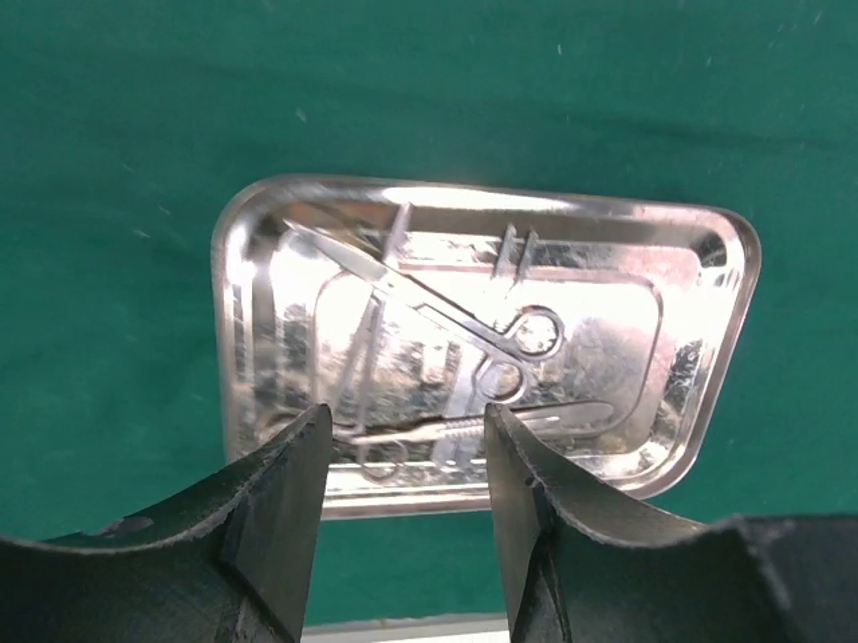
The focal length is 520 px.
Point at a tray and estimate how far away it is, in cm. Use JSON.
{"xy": [587, 314], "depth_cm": 25.2}
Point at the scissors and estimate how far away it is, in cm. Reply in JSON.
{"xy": [502, 347], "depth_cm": 25.0}
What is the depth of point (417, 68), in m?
0.198
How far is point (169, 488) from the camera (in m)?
0.245
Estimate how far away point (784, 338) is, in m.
0.280
